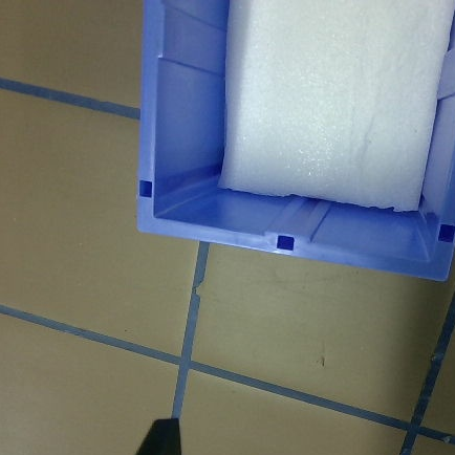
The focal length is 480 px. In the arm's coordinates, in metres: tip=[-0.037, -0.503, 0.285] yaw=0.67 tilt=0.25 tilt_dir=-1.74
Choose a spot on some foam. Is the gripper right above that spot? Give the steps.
Foam: at (331, 79)
Going straight down, the gripper lands at: (359, 232)
Error right in the picture: about -0.024 m
Error up in the picture: about 0.129 m
Picture right, in the arm's axes = (cos(yaw), sin(yaw)) = (cos(0.67), sin(0.67)) = (0.784, 0.621)
Picture up, in the arm's axes = (-sin(yaw), cos(yaw)) = (-0.621, 0.784)
Move = error right * picture right + error up * picture up = -0.024 * (0.784, 0.621) + 0.129 * (-0.621, 0.784) = (-0.099, 0.086) m
New position = tip + move = (-0.037, -0.503) + (-0.099, 0.086) = (-0.136, -0.417) m
Length of the move = sqrt((-0.099)^2 + 0.086^2) = 0.131 m
Lined up (within 0.02 m)? 0.131 >= 0.02, so no
